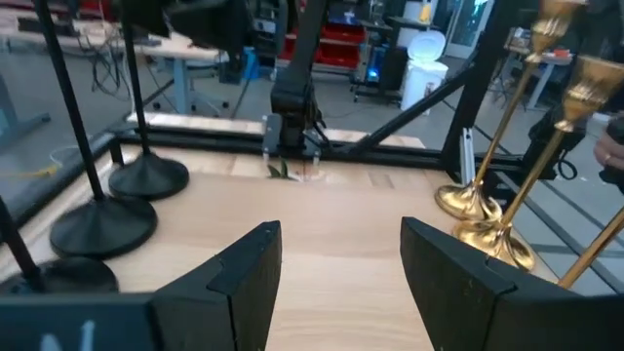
Query: quick q: the spot at pixel (130, 191) under 0.6 m from the cam?
Result: yes
Query: quick q: the spot at pixel (86, 288) under 0.1 m from the cam?
Result: no
Query: quick q: the spot at pixel (368, 97) under 8 m from the cam?
Result: yes
